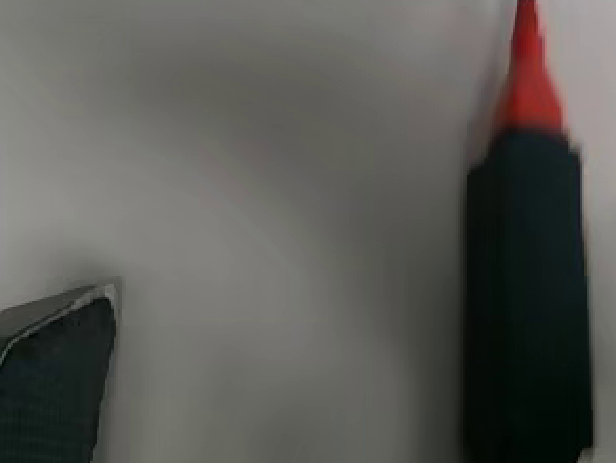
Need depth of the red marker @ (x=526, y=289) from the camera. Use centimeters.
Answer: 11.2 centimeters
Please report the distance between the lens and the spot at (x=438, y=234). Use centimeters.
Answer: 12.0 centimeters
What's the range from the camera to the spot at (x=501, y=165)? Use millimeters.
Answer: 120 millimeters
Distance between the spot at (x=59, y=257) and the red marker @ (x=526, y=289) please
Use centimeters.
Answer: 6.3 centimeters
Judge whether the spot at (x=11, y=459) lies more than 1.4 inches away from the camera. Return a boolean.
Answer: true
